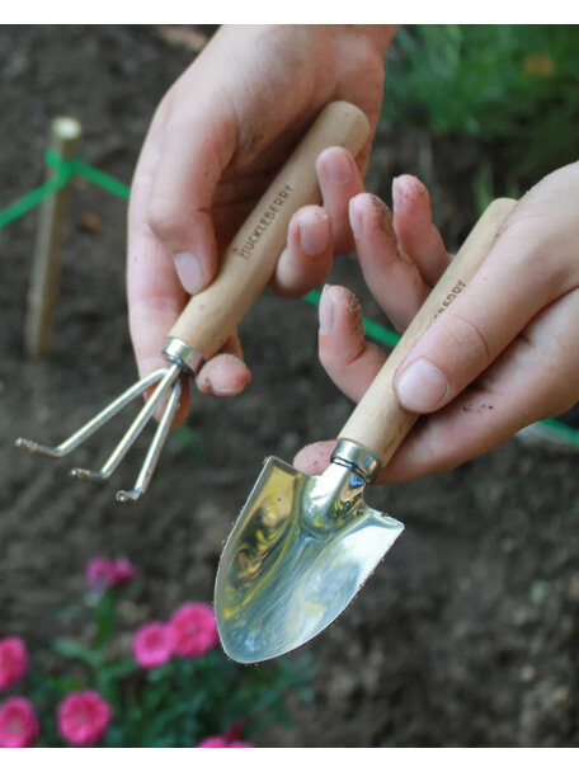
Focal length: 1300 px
bigger one among the hand cultivator and the wooden trowel handle @ (380,396) - the hand cultivator
the wooden trowel handle @ (380,396) z-depth - 45.0 cm
